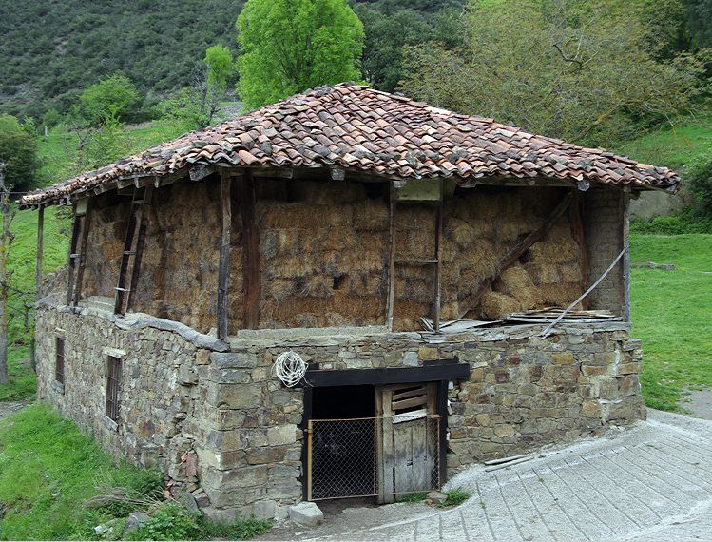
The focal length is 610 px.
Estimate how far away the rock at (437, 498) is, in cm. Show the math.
Opposite edges: (425, 497), (447, 498)
Real size: about 29.8 cm
Size in pixels = sqrt((447 - 425)^2 + (498 - 497)^2) = 22 px
Depth = focal length * real size / size in pixels = 610 * 29.8 / 22 = 826.3 cm
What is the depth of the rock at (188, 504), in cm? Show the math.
Opposite edges: (180, 495), (199, 511)
Real size: about 31.2 cm
Size in pixels = sqrt((199 - 180)^2 + (511 - 495)^2) = 25 px
Depth = focal length * real size / size in pixels = 610 * 31.2 / 25 = 761.3 cm
